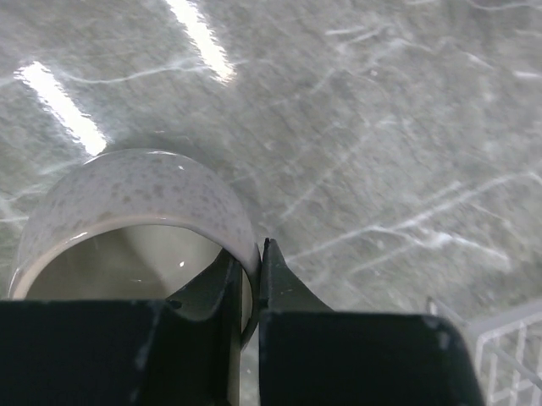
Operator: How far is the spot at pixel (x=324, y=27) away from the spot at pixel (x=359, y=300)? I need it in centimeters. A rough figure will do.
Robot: The distance is about 19 cm.
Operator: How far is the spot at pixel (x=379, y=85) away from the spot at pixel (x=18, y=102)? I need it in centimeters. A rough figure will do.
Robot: The distance is about 20 cm.
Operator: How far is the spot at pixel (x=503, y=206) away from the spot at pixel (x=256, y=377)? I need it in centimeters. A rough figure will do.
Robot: The distance is about 31 cm.
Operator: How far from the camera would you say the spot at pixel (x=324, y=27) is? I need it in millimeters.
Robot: It's about 189 mm away.
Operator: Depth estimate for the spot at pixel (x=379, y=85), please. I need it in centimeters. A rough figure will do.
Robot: Approximately 21 cm.
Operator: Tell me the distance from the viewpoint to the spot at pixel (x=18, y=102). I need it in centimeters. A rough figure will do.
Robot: 16 cm.
